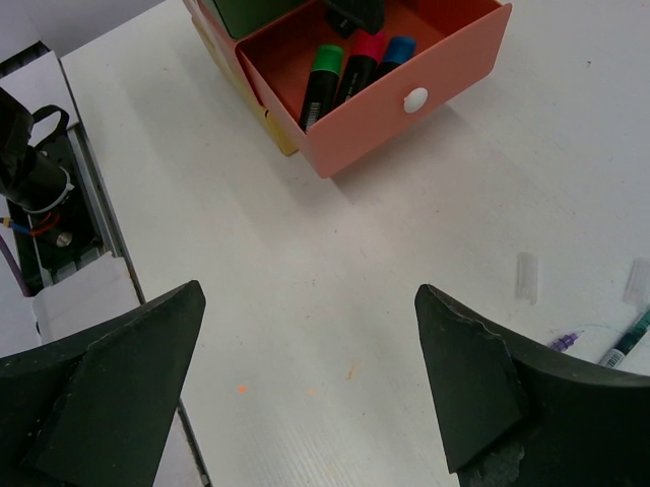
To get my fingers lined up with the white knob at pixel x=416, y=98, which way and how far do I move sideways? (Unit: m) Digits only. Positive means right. 0.075
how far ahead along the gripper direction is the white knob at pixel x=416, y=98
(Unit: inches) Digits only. 7.9
